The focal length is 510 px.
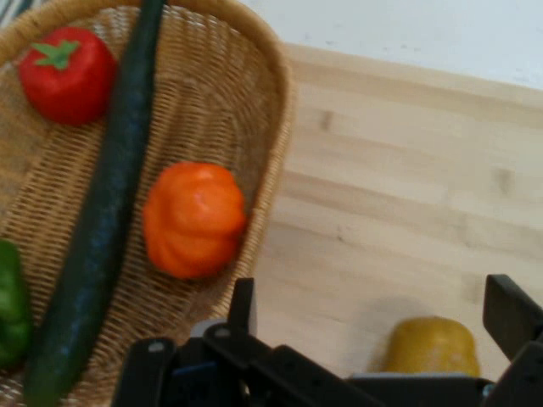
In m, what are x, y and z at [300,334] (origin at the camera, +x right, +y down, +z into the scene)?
(0.020, 0.092, 0.359)

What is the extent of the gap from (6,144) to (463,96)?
1.268ft

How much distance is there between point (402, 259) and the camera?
38.0cm

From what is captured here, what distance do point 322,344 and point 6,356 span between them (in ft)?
0.683

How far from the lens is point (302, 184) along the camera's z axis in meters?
0.417

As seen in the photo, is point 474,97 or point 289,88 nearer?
point 289,88

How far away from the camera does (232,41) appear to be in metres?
0.436

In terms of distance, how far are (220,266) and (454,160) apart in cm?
21.2

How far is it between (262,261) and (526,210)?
0.204m

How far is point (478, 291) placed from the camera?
0.366 meters

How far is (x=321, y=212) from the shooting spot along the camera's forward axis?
1.324 ft

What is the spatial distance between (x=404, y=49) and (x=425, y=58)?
0.069 ft

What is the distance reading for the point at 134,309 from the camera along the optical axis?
0.371 m

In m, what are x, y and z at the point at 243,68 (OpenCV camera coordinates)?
(-0.024, -0.116, 0.440)

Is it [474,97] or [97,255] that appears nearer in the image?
[97,255]

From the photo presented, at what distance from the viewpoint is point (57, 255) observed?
395mm

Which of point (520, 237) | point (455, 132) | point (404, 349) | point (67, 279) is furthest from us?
point (455, 132)

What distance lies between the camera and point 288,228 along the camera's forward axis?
0.399 meters

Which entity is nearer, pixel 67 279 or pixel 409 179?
pixel 67 279

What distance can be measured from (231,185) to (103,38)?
0.681ft

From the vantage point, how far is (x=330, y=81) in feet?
1.526

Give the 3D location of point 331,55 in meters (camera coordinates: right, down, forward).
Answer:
(0.055, -0.137, 0.479)

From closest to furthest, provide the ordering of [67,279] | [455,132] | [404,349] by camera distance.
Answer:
[404,349], [67,279], [455,132]
